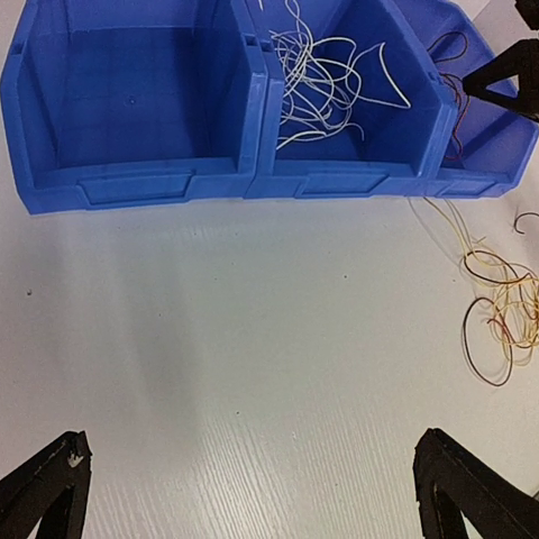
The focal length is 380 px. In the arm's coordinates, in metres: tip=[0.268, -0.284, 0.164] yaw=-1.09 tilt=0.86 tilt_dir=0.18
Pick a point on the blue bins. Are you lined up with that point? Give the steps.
Blue bins: pixel (130, 181)
Spot straight below the gripper: (174, 426)
Offset right in the picture ≈ -0.043 m
Offset up in the picture ≈ 0.144 m
Picture right, in the arm's axes = (cos(yaw), sin(yaw)) = (cos(-1.09), sin(-1.09)) = (0.462, -0.887)
Picture up, in the arm's axes = (-sin(yaw), cos(yaw)) = (0.887, 0.462)
Move = offset right × picture right + offset up × picture up = -0.043 × (0.462, -0.887) + 0.144 × (0.887, 0.462) = (0.108, 0.105) m
New position = tip + move = (0.268, -0.284) + (0.108, 0.105) = (0.376, -0.179) m
Length of the move = √(0.108² + 0.105²) = 0.151 m
Lined up (within 0.02 m)? 0.151 ≥ 0.02, so no
